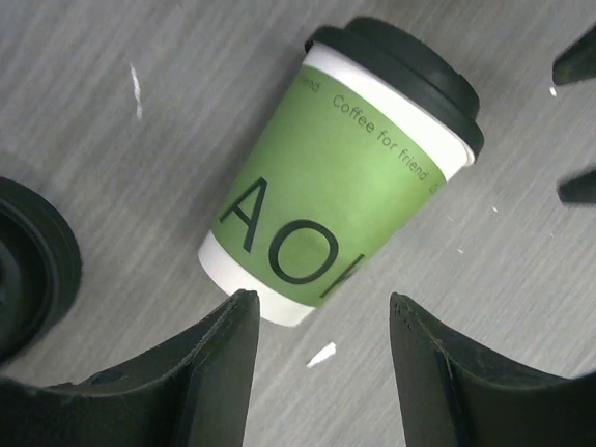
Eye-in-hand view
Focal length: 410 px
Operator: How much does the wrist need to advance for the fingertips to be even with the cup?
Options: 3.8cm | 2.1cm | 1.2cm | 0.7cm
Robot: 3.8cm
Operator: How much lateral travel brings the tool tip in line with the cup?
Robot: 0.5cm right
